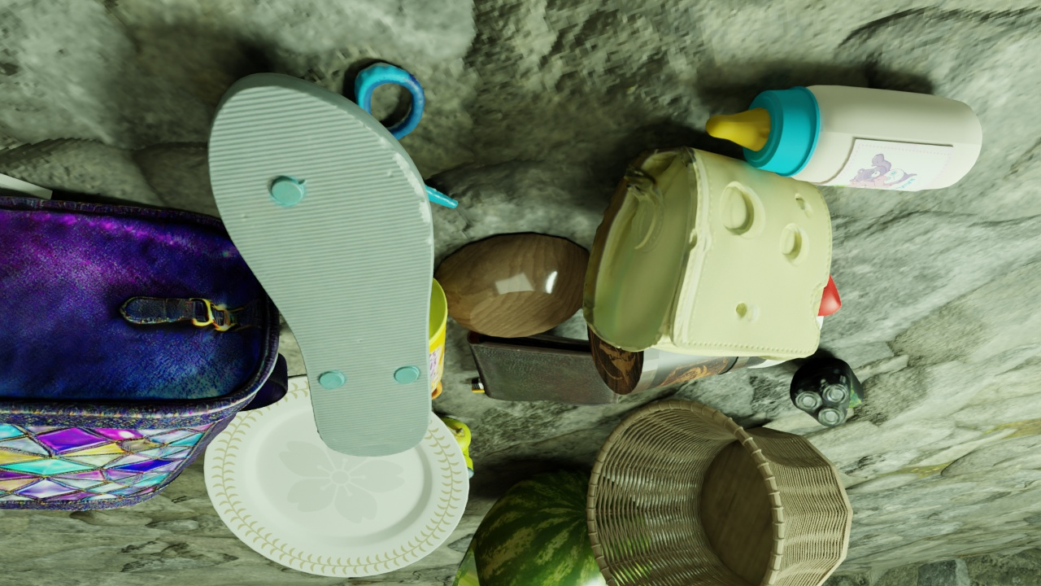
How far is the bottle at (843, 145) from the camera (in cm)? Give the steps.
Edges: (706, 126), (981, 147)
Real size across the line of sight ≈ 14.3 cm
Size in the image = √((981 - 706)² + (147 - 126)²) = 276 px
Focal length ≈ 750 px
Distance from the camera = focal length · real size / size in the image = 750 · 14.3 / 276 = 38.9 cm
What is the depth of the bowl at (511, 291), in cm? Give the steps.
Edges: (434, 275), (585, 275)
Real size across the line of sight ≈ 10.6 cm
Size in the image = 585 - 434 = 151 px
Distance from the camera = focal length · real size / size in the image = 750 · 10.6 / 151 = 52.6 cm
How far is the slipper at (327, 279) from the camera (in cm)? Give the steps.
Edges: (252, 74), (418, 443)
Real size across the line of sight ≈ 22.7 cm
Size in the image = √((418 - 252)² + (443 - 74)²) = 405 px
Distance from the camera = focal length · real size / size in the image = 750 · 22.7 / 405 = 42.0 cm
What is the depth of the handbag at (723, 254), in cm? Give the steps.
Edges: (589, 256), (831, 256)
Real size across the line of sight ≈ 13.5 cm
Size in the image = 831 - 589 = 242 px
Distance from the camera = focal length · real size / size in the image = 750 · 13.5 / 242 = 41.8 cm
